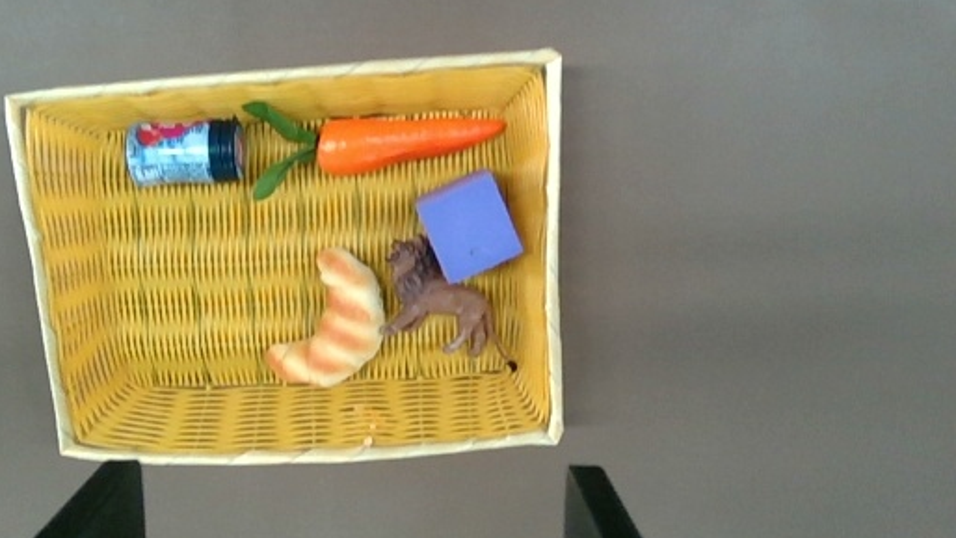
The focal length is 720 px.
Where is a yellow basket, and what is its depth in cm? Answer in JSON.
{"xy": [168, 285], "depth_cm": 58.5}
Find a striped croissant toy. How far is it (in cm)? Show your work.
Location: (320, 360)
Endpoints: (305, 382), (367, 266)
Size in pixels = sqrt((367 - 305)^2 + (382 - 266)^2) = 132 px
Physical size: about 10.6 cm
Distance = focal length * physical size / size in pixels = 720 * 10.6 / 132 = 57.8 cm
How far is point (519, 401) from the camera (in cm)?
56.3
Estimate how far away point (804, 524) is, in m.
0.607
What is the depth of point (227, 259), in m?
0.580
